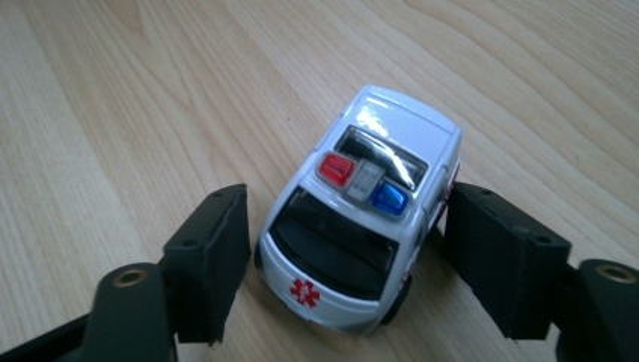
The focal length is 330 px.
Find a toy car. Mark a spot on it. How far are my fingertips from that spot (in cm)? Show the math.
Where the fingertips would meet: pixel (344, 200), depth ≈ 11.2 cm
Toy car: pixel (360, 205), depth ≈ 7.3 cm
Forward = object depth − fingertip depth = 7.3 − 11.2 = -3.9 cm
Right of the fingertips ≈ 0.1 cm
Down from the fingertips ≈ -0.1 cm
Distance = √(forward² + right² + down²) = √((-3.9)² + 0.1² + (-0.1)²) = 3.9 cm
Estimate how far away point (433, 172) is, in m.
0.083
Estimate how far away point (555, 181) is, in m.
0.114
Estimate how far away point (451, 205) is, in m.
0.086
